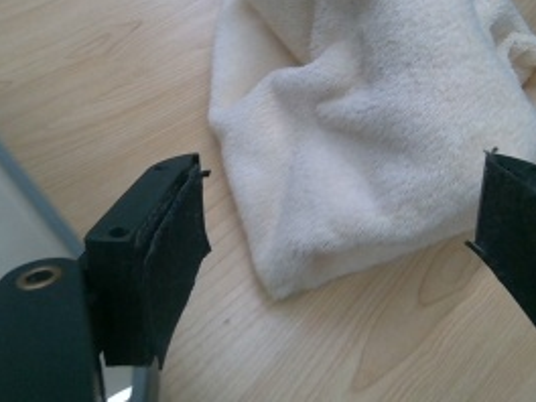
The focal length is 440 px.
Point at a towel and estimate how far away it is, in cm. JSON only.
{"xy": [386, 74], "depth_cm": 21.0}
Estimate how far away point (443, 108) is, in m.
0.198
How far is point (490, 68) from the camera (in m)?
0.203
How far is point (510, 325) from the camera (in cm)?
23.0
